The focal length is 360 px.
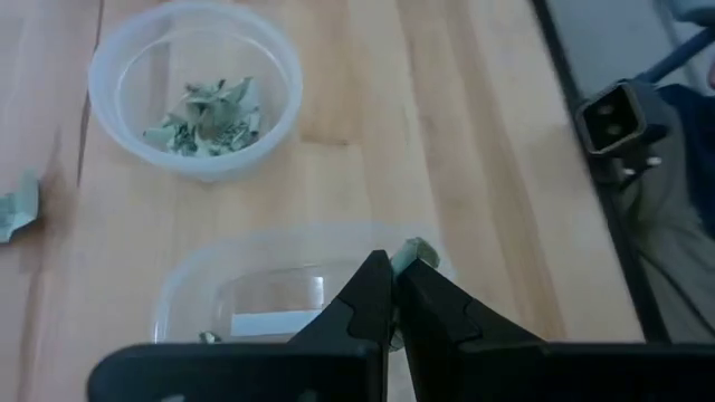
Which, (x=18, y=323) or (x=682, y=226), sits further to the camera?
(x=682, y=226)

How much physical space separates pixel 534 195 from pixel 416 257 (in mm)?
242

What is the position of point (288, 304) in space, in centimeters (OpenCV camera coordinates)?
(-4.5, 6.2, 22.6)

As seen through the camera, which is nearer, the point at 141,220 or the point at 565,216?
the point at 141,220

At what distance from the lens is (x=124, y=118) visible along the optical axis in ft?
0.647

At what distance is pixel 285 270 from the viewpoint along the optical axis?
0.764 ft

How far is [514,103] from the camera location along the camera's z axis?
0.339 meters

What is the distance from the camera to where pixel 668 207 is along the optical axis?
1.017 ft

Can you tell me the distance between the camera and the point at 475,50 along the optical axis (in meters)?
0.355

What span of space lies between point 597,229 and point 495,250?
0.103 m

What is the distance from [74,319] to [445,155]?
270 mm

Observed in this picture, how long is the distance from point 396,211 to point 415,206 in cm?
1.6

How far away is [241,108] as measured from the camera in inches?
9.59

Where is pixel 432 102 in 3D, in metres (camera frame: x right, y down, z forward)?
(0.063, -0.090, 0.317)

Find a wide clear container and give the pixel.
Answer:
[263,293]

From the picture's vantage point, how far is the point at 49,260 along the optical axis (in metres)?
0.206

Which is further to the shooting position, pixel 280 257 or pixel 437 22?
pixel 437 22

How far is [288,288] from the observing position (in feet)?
0.752
